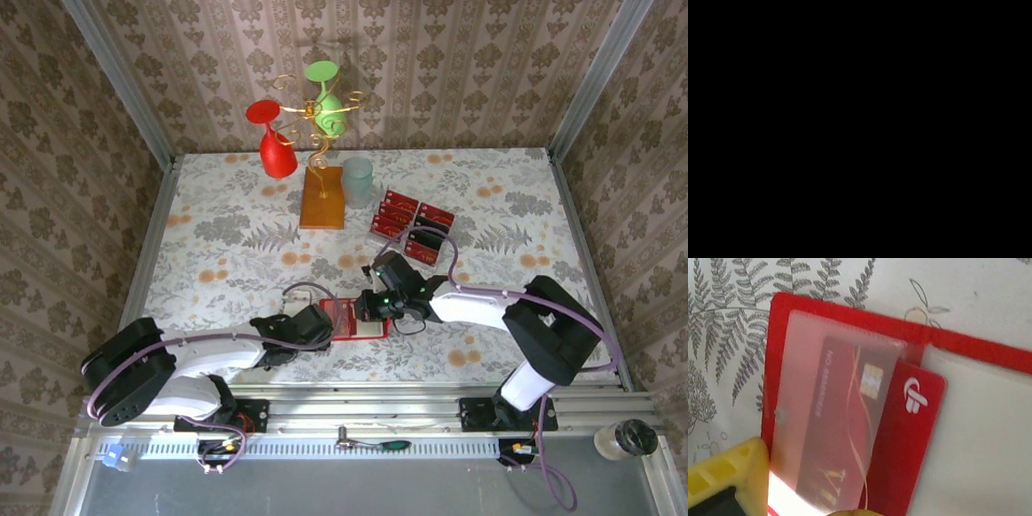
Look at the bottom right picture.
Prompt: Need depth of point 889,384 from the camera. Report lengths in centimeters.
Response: It's roughly 12.0 centimeters from the lens.

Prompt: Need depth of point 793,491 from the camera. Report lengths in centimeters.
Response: It's roughly 15.5 centimeters from the lens.

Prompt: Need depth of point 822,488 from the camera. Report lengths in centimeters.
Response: It's roughly 14.1 centimeters from the lens.

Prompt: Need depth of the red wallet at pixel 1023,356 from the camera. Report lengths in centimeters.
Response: It's roughly 10.0 centimeters from the lens.

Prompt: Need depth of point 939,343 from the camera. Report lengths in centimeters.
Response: It's roughly 11.2 centimeters from the lens.

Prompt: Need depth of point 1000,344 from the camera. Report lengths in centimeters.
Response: It's roughly 10.4 centimeters from the lens.

